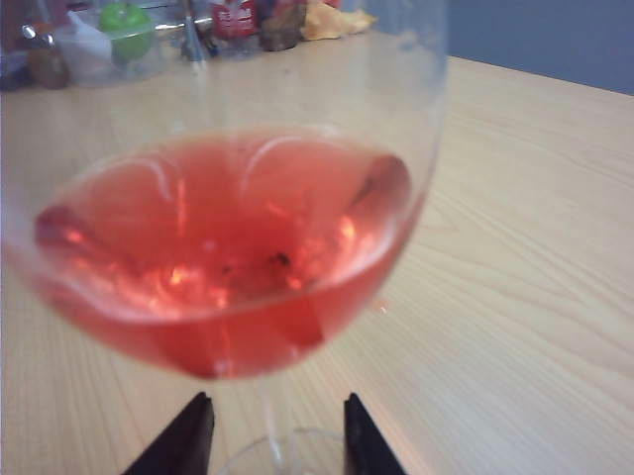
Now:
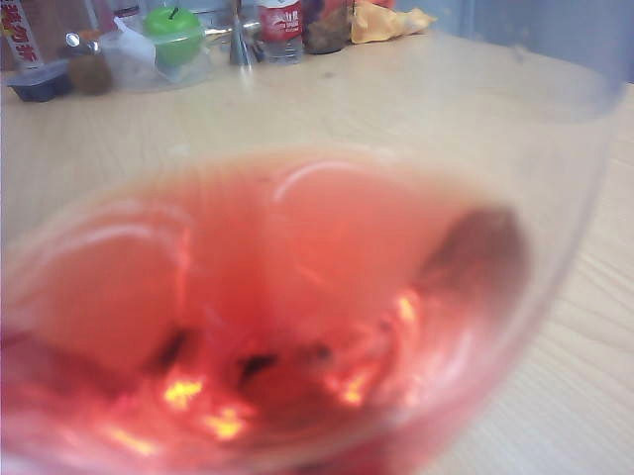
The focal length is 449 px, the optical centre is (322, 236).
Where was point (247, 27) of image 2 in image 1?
[198, 22]
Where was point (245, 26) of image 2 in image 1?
[196, 21]
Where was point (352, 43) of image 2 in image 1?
[305, 39]
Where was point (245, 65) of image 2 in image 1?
[198, 60]
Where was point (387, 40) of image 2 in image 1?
[337, 38]
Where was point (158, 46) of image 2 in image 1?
[113, 40]
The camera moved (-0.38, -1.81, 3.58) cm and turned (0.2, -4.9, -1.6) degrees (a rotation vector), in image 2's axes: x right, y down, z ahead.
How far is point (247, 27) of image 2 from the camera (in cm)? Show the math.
Same point in image 1: (198, 22)
Lens distortion: small
Without the rotation = (198, 22) rotated by (-0.2, 4.9, 1.6) degrees = (244, 25)
Shift in x = 244 - 247 = -3 px, too small to triangulate
Depth by eye ≈ 86.5 cm
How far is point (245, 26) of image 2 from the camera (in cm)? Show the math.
Same point in image 1: (196, 21)
Lens distortion: small
Without the rotation = (196, 21) rotated by (-0.2, 4.9, 1.6) degrees = (243, 24)
Shift in x = 243 - 245 = -2 px, too small to triangulate
Depth by eye ≈ 86.7 cm
